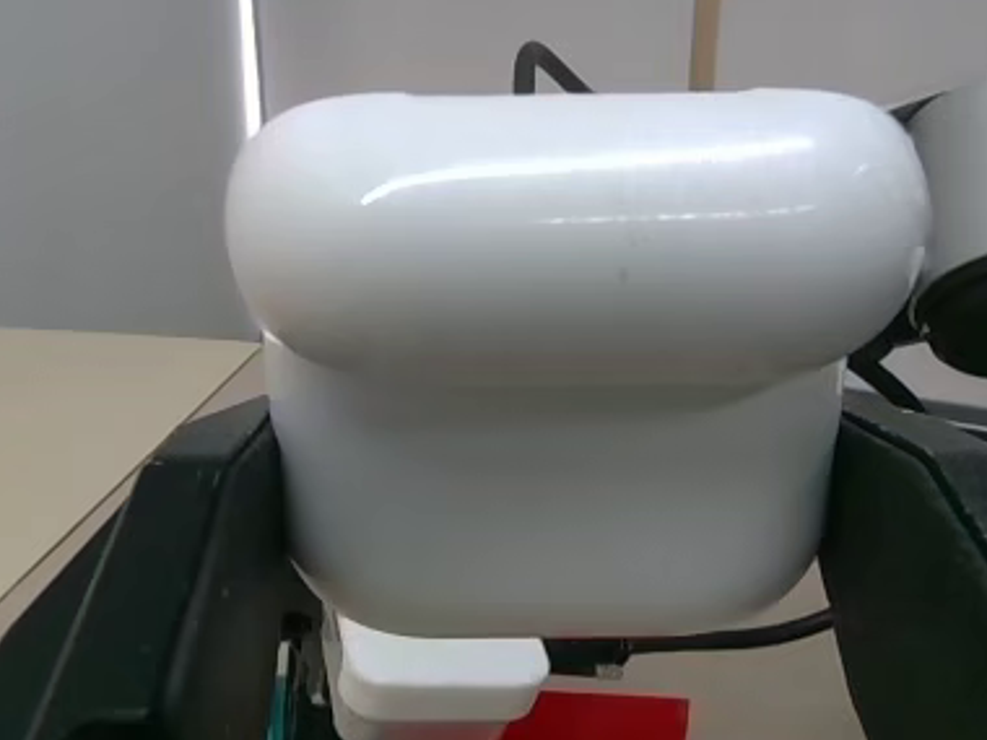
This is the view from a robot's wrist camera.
- I'm curious how wide the white case is.
- 4.6 cm
